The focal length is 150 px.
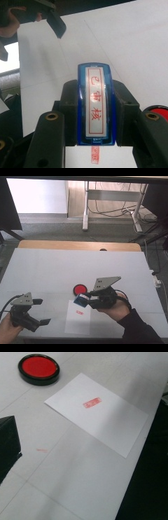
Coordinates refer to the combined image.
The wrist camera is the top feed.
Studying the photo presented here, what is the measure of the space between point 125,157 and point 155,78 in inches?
6.53

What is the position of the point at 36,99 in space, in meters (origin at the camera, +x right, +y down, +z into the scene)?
(-0.091, 0.030, 0.288)

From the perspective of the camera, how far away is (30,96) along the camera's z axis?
0.294m

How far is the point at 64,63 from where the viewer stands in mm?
346

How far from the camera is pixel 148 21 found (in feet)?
1.396

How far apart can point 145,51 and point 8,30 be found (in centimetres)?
28.5

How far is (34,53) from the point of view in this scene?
37.2 centimetres

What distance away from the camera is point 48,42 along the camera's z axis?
39.6cm

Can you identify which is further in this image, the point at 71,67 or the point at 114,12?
the point at 114,12

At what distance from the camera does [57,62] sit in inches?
13.74

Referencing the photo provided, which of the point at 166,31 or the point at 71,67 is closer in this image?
the point at 71,67

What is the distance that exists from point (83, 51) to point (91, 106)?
0.970 ft

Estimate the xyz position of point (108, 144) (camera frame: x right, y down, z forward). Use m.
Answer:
(0.014, 0.033, 0.084)

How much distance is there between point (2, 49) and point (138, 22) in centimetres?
37.4

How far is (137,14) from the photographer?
45.4 centimetres

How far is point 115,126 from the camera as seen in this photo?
83 millimetres

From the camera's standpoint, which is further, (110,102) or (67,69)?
(67,69)
